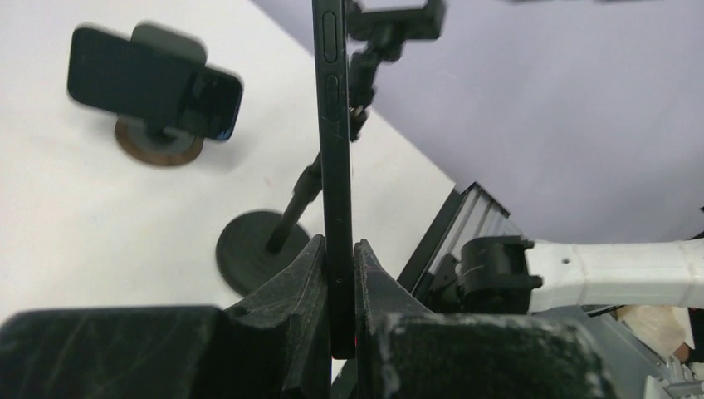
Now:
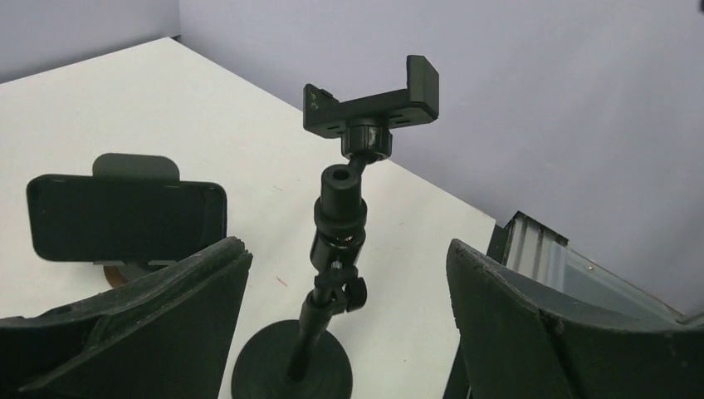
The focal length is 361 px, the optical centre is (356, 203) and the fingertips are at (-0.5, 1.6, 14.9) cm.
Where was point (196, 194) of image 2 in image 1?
[216, 81]
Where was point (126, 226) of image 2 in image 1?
[152, 91]
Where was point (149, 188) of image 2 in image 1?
[178, 63]
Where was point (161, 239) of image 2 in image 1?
[179, 112]
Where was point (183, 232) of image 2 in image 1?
[199, 111]
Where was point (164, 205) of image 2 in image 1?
[187, 83]
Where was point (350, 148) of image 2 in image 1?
[373, 44]
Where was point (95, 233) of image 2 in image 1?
[125, 90]
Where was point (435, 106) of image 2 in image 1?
[438, 28]
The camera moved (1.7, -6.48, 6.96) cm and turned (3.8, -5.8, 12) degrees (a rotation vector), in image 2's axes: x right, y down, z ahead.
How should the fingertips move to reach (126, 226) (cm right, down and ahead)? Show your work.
In image 1: (152, 91)
Lens distortion: small
Corrected for the turn = (152, 91) rotated by (-3.8, 5.8, -12) degrees = (185, 160)
Parallax in y = 160 - 226 = -66 px
Pixels from centre = 160 - 203 = -43 px
Depth = (focal length × move down - pixels from centre × move ahead) / parallax = (361 × (-6.48) - (-43) × 6.96) / (-66) = (-2339.28 - (-299.28)) / (-66) = -2040 / (-66) = 30.9 cm
Right of the camera ≈ -19.9 cm
Down from the camera ≈ 2.0 cm
From the fingertips = (right, down, depth) - fingertips = (-19.9, 2.0, 30.9) - (-0.5, 1.6, 14.9) = (-19.4, 0.4, 16.0) cm
Between the fingers? no
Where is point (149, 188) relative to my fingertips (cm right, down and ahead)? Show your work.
In image 1: (178, 63)
Lens distortion: small
Corrected for the turn = (178, 63) rotated by (-3.8, 5.8, -12) degrees = (203, 129)
Parallax in y = 129 - 188 = -59 px
Pixels from centre = 129 - 203 = -74 px
Depth = (focal length × move down - pixels from centre × move ahead) / parallax = (361 × (-6.48) - (-74) × 6.96) / (-59) = (-2339.28 - (-515.04)) / (-59) = -1824.24 / (-59) = 30.9 cm
Right of the camera = (x - centre x) × depth / focal length = (149 - 356) × 30.9 / 361 = -17.7 cm
Down from the camera = (y - centre y) × depth / focal length = (188 - 203) × 30.9 / 361 = -1.3 cm
From the fingertips = (right, down, depth) - fingertips = (-17.7, -1.3, 30.9) - (-0.5, 1.6, 14.9) = (-17.2, -2.9, 16.0) cm
Between the fingers? no
